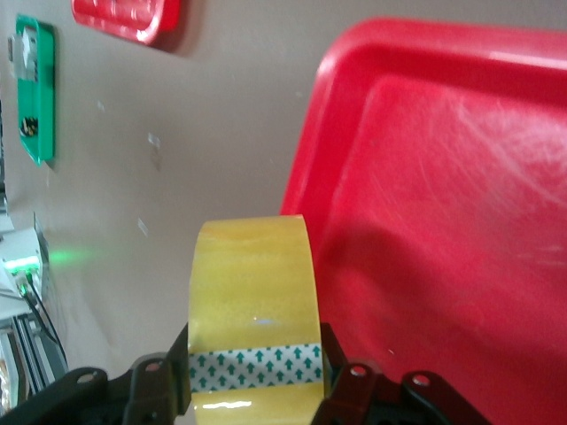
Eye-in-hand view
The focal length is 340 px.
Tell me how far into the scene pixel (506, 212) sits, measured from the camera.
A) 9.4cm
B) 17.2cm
B)
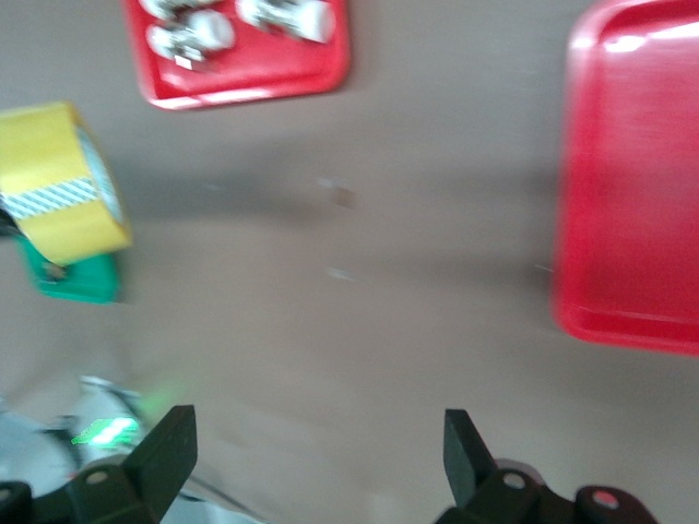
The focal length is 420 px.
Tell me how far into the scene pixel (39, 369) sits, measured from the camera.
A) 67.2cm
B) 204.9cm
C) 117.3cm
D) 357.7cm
C)
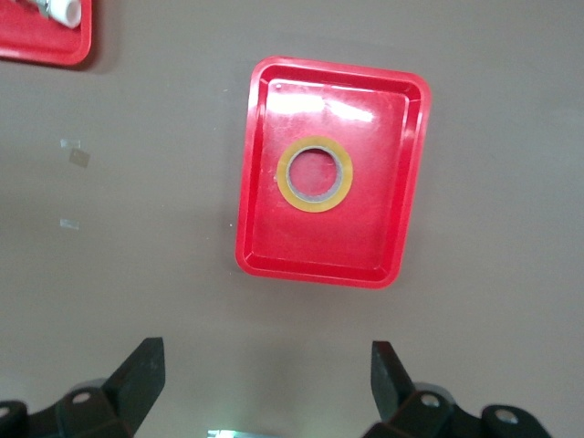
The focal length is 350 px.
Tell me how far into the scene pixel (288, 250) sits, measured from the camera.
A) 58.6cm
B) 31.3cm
A)
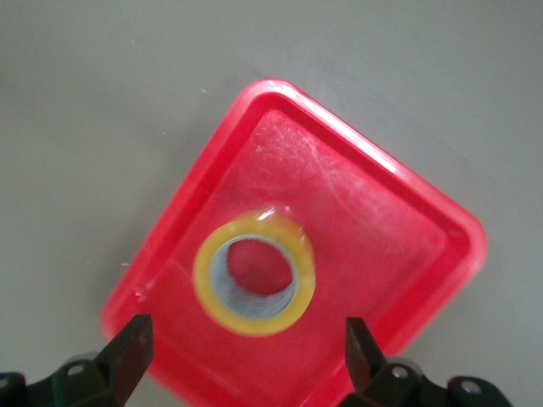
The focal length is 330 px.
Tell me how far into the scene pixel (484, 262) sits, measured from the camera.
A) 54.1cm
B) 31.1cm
B)
